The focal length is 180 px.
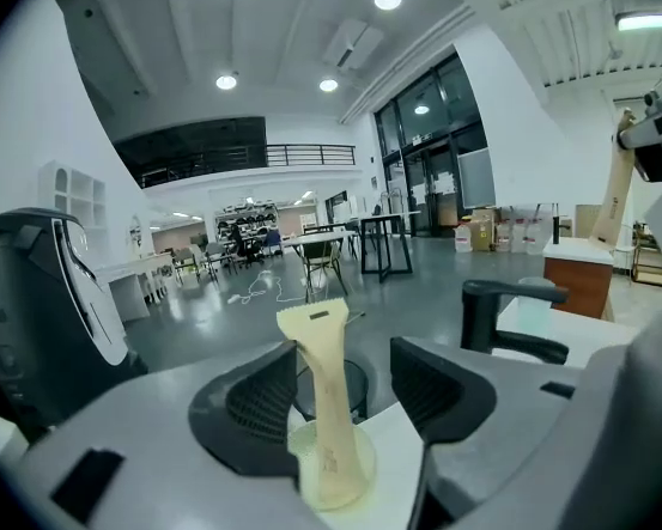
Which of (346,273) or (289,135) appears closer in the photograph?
(346,273)

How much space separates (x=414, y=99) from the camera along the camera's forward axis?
3.618 metres

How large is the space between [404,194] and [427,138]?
5.894ft

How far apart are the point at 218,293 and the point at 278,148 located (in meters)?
5.199

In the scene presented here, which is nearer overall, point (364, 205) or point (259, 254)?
point (259, 254)

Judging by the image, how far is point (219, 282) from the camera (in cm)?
319.5

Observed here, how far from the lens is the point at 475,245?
101.41 inches

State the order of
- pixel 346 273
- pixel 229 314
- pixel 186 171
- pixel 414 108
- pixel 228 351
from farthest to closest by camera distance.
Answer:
1. pixel 186 171
2. pixel 414 108
3. pixel 346 273
4. pixel 229 314
5. pixel 228 351

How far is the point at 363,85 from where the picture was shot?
411.3 centimetres

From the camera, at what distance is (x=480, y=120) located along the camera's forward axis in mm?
2380

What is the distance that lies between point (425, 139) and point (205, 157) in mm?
6772

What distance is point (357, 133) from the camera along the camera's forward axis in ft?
18.787

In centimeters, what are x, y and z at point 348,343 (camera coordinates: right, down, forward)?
(10.8, 50.2, 109.7)

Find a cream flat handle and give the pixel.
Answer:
(323, 398)

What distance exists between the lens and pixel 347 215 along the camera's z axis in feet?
24.081

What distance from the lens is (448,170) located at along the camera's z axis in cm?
360.0

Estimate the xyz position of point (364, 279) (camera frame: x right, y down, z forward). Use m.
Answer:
(0.415, 0.182, 2.217)

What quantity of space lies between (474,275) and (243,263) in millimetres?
5276
